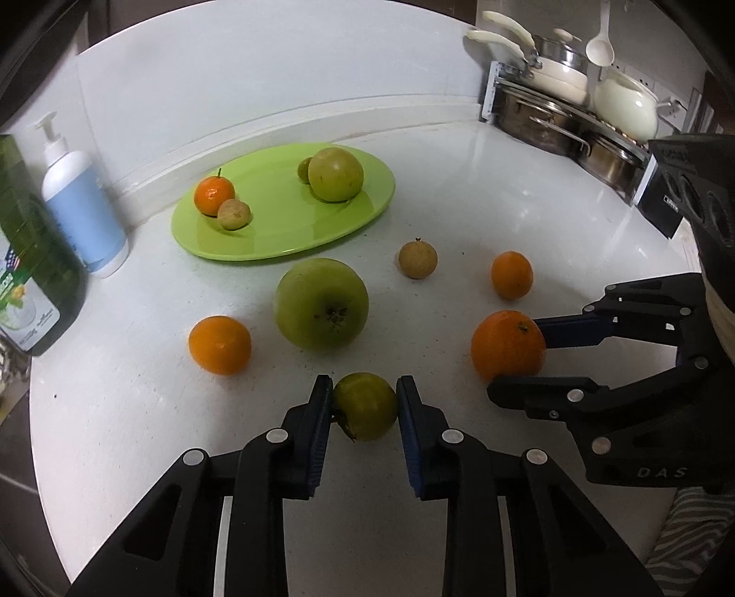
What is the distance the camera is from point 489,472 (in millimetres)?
61

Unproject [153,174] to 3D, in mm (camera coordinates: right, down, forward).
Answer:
(-254, -167, 239)

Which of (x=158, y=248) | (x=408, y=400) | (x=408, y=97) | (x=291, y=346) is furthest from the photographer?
(x=408, y=97)

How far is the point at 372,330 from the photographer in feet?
0.556

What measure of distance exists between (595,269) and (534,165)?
0.272m

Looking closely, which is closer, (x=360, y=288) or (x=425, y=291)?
(x=360, y=288)

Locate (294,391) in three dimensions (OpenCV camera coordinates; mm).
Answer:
(-37, 43, 145)

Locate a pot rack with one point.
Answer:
[582,114]

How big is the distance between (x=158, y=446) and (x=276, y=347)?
0.098 m

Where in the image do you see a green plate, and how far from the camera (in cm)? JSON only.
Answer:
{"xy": [274, 238], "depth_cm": 20.5}

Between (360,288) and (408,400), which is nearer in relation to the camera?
(408,400)

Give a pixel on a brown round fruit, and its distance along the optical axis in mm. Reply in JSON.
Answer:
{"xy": [416, 258], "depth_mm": 180}

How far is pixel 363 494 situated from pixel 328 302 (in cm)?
9.4

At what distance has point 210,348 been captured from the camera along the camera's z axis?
5.13 inches

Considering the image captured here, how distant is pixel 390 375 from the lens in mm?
152

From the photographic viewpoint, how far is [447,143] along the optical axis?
387mm

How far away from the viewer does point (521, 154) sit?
0.399 metres

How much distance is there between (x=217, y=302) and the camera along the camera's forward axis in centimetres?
18.1

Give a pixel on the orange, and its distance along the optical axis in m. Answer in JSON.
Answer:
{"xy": [507, 349], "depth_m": 0.122}

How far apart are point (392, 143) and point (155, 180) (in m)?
0.328

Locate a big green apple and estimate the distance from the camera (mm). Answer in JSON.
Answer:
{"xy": [322, 303], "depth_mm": 131}

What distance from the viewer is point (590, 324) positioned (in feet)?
0.376

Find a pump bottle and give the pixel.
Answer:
(83, 203)
